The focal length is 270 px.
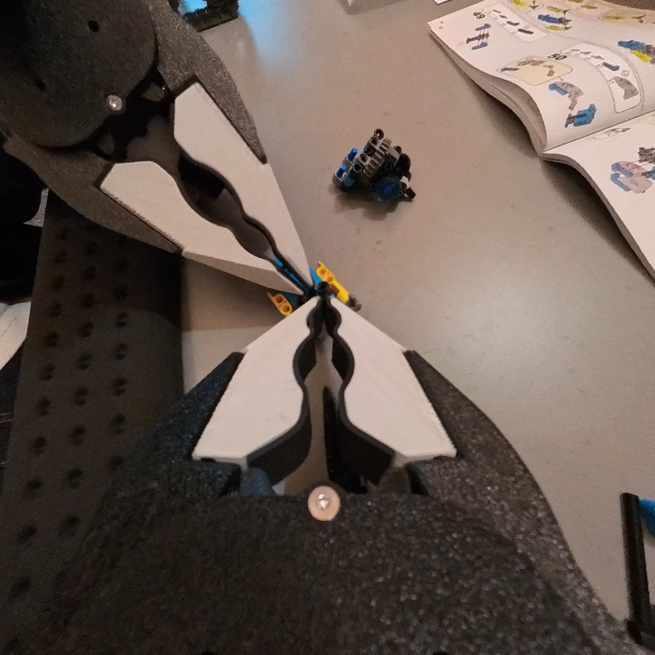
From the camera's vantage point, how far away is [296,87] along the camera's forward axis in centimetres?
25.7

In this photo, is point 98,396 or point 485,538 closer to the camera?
point 485,538

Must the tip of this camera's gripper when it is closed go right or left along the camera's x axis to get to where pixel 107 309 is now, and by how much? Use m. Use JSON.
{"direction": "left", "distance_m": 0.140}

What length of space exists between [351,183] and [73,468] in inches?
9.25

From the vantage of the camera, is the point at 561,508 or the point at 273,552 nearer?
the point at 273,552

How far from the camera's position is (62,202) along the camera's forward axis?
21.5cm

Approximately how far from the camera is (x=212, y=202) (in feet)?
0.726

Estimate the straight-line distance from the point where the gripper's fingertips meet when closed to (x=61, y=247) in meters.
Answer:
0.203

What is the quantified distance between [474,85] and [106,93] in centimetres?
26.2

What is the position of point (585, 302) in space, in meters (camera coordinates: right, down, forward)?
(0.149, -0.014, 0.158)

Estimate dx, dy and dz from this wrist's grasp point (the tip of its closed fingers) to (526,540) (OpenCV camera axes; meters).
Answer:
(0.037, 0.054, -0.103)

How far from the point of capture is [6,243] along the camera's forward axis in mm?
282

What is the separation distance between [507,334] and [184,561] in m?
0.174

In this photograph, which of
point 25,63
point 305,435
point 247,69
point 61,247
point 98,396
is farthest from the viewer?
point 247,69

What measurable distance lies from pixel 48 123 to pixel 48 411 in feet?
0.482

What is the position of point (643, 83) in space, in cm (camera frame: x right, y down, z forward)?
(21.1, -16.3, 18.3)

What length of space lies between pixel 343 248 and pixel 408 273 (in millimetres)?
48

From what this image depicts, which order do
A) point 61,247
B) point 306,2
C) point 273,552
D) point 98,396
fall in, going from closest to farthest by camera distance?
point 273,552 → point 98,396 → point 61,247 → point 306,2

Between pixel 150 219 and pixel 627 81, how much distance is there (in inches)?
12.17

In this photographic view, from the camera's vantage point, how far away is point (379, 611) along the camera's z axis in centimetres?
4.0

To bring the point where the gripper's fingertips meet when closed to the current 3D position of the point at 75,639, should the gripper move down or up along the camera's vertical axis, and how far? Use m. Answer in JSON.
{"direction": "down", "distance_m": 0.058}

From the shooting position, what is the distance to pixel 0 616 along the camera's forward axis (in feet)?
0.414

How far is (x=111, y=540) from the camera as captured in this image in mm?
50

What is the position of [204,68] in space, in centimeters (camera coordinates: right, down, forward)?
(-5.3, -11.1, 11.8)

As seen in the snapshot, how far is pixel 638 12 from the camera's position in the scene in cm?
20.9

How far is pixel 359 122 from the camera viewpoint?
0.759 feet

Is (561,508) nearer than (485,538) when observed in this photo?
No
